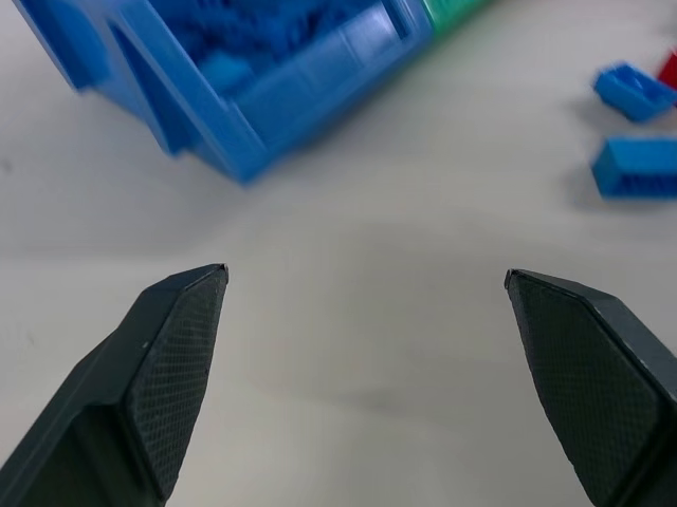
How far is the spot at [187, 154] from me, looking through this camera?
It's about 0.202m away.
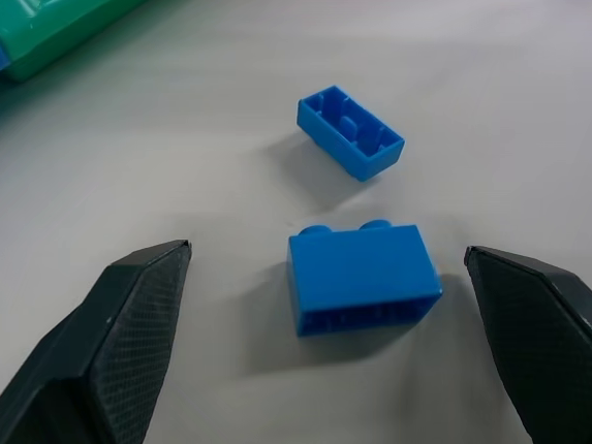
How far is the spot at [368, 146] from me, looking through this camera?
It's about 0.123m away.
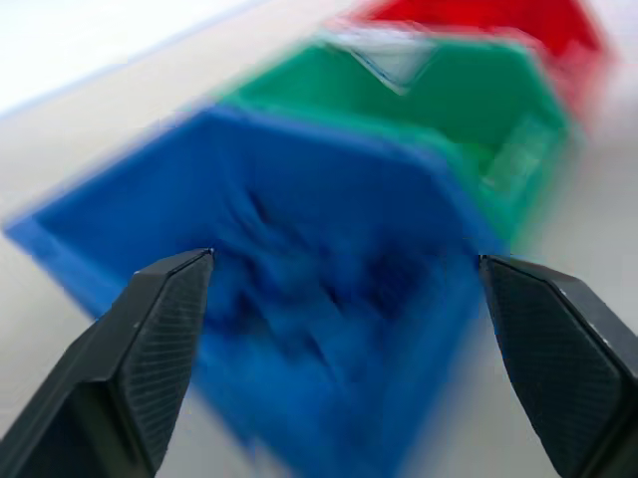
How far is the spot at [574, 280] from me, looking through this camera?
It's about 0.075m away.
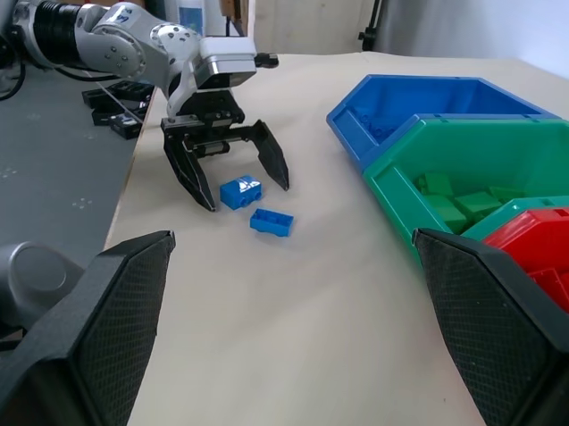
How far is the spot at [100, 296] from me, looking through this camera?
It's about 0.063m away.
